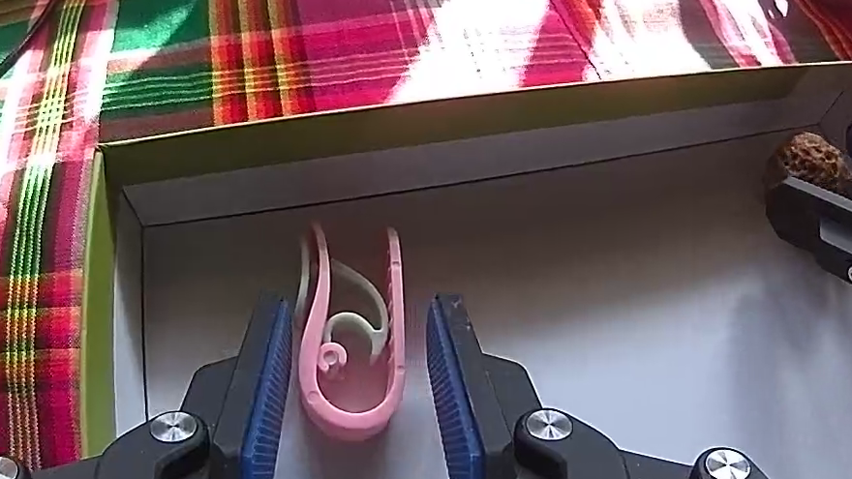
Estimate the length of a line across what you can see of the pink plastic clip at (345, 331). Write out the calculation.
Physical span ~ 2.1 cm
Edges: (302, 332), (404, 331)
Span in the image = sqrt((404 - 302)**2 + (332 - 331)**2) = 102 px
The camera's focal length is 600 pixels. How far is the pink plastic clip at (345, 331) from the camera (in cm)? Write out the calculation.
Depth = focal length * physical span / span in the image = 600 * 2.1 / 102 = 12.4 cm
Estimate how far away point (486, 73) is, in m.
0.187
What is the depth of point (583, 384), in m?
0.127
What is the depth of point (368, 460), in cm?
11.8
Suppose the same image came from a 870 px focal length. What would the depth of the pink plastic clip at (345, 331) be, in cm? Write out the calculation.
Depth = focal length * physical span / span in the image = 870 * 2.1 / 102 = 17.9 cm
